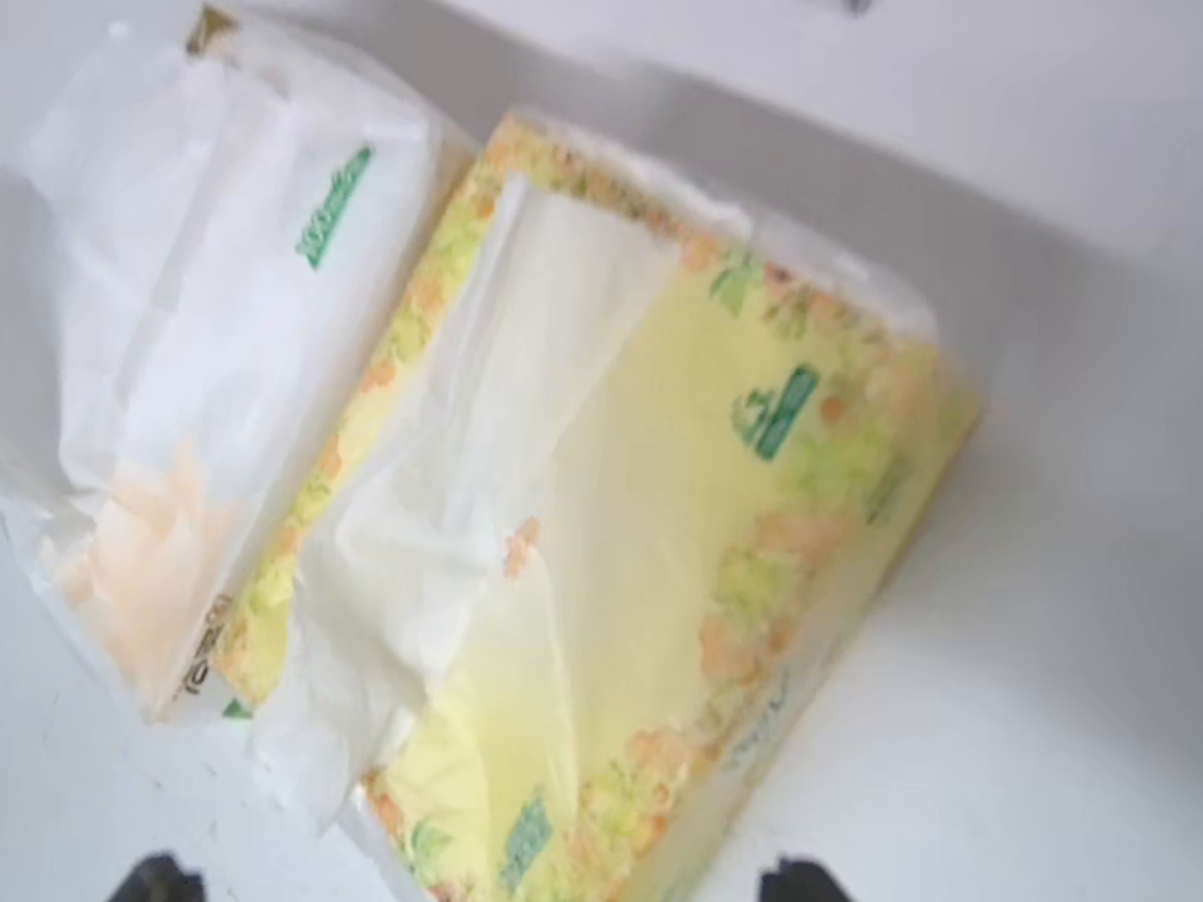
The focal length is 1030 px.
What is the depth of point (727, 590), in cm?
16.0
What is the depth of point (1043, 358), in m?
0.184
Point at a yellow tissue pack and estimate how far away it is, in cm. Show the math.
Location: (595, 527)
Edge pixels: (398, 856), (765, 220)
Span in the image = sqrt((765 - 398)^2 + (856 - 220)^2) = 734 px
True span ≈ 12.1 cm
Depth = focal length * true span / span in the image = 1030 * 12.1 / 734 = 17.0 cm
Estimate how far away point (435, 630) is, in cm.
18.2
